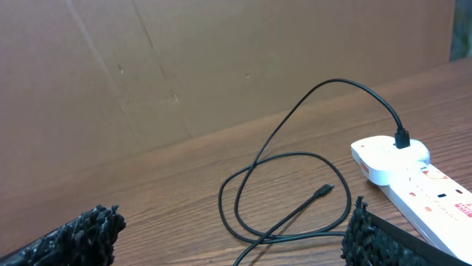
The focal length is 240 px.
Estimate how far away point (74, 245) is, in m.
0.07
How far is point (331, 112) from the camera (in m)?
0.53
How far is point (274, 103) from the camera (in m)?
0.62
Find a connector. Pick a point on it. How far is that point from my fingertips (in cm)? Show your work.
Where the fingertips would meet: at (233, 219), depth: about 9.5 cm
Connector: at (402, 136), depth: about 27.6 cm
Forward = object depth - fingertip depth = 27.6 - 9.5 = 18.1 cm
Right of the fingertips: about 19.6 cm
Down from the fingertips: about -3.0 cm
Distance = sqrt(forward^2 + right^2 + down^2) = sqrt(18.1^2 + 19.6^2 + (-3.0)^2) = 26.8 cm
